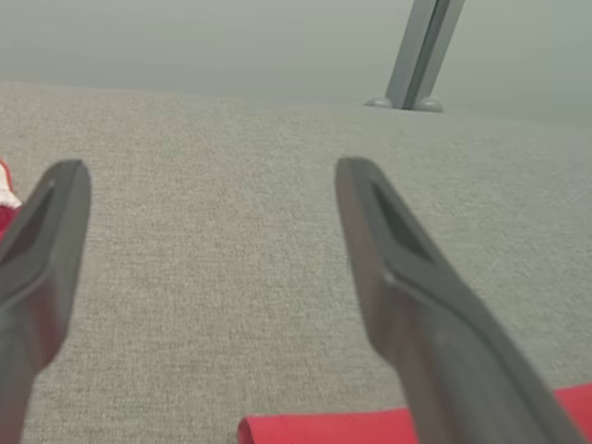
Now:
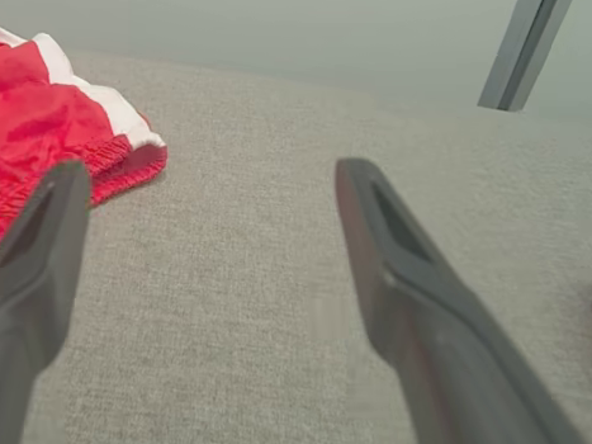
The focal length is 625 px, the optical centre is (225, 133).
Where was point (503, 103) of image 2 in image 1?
[408, 101]
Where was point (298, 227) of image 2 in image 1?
[178, 288]
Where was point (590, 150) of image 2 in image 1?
[492, 152]
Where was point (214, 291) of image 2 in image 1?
[76, 386]
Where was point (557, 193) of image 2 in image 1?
[460, 209]
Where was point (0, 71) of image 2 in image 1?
out of view
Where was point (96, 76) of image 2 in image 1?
out of view
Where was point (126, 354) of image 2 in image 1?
out of view
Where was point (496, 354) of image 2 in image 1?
on the gripper
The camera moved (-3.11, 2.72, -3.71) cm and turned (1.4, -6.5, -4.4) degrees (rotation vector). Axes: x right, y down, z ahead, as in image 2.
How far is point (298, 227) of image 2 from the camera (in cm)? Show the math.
Match in image 1: (178, 288)
Lens distortion: small
Without the rotation = (178, 288) rotated by (-1.4, 6.5, 4.4) degrees = (236, 302)
Parallax in y = 302 - 227 = 75 px
Pixels from centre = 302 - 133 = 169 px
Depth = (focal length * move down - pixels from centre * move ahead) / parallax = (625 * 2.72 - 169 * (-3.71)) / 75 = (1700 - (-626.99)) / 75 = 2326.99 / 75 = 31.0 cm
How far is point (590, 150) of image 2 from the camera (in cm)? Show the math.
Match in image 1: (492, 152)
Lens distortion: small
Without the rotation = (492, 152) rotated by (-1.4, 6.5, 4.4) degrees = (578, 193)
Parallax in y = 193 - 150 = 43 px
Pixels from centre = 193 - 133 = 60 px
Depth = (focal length * move down - pixels from centre * move ahead) / parallax = (625 * 2.72 - 60 * (-3.71)) / 43 = (1700 - (-222.6)) / 43 = 1922.6 / 43 = 44.7 cm
